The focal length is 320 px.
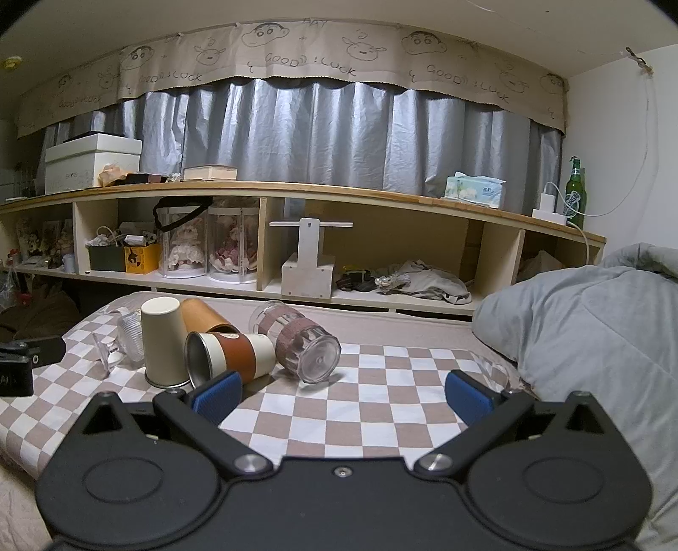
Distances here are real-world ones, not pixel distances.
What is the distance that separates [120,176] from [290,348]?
2.681ft

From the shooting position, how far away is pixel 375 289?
918 millimetres

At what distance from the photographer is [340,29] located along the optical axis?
815 millimetres

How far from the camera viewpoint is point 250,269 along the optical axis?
2.874 ft

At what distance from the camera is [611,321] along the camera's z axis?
0.401m

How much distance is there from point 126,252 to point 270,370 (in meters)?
0.782

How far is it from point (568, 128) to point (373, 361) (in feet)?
3.975

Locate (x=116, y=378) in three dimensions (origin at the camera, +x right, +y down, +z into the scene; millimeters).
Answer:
(-324, 119, 348)

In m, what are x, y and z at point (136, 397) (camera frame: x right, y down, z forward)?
(-0.269, 0.134, 0.325)

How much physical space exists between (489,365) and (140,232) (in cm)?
107.6

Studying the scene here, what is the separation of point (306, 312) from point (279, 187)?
31.4cm

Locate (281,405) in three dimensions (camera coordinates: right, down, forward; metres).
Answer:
(-0.078, 0.137, 0.365)

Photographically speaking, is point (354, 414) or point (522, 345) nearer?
point (354, 414)

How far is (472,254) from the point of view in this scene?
104.1 cm

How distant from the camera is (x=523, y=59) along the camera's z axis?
0.820 m

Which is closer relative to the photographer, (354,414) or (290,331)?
(354,414)

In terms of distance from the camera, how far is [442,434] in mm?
331

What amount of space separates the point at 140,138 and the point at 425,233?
3.759 ft

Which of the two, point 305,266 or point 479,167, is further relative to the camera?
point 479,167

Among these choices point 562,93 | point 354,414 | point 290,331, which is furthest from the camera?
point 562,93

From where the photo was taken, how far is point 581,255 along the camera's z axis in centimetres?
82.5

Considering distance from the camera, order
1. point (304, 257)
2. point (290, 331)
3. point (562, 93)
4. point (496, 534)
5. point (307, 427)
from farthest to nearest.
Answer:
point (562, 93), point (304, 257), point (290, 331), point (307, 427), point (496, 534)

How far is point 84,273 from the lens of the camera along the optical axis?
2.664 feet
